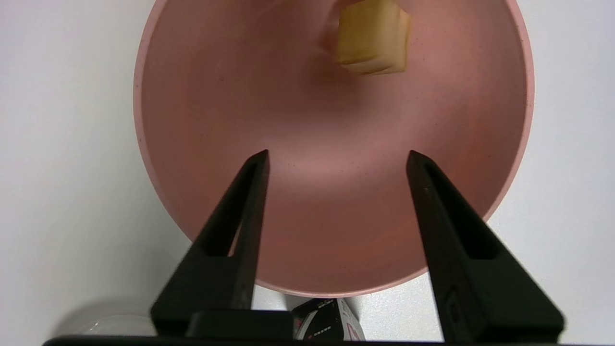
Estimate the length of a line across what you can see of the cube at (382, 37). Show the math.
Actual size ≈ 3.2 cm
Edge pixels: (337, 37), (408, 37)
Size in the image = 408 - 337 = 71 px
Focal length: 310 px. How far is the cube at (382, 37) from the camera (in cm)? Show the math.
Distance = focal length · actual size / size in the image = 310 · 3.2 / 71 = 14.0 cm
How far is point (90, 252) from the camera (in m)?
0.20
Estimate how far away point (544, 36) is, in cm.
19.0
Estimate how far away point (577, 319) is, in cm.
23.9
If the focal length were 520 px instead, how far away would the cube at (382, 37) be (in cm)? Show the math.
Distance = focal length · actual size / size in the image = 520 · 3.2 / 71 = 23.4 cm
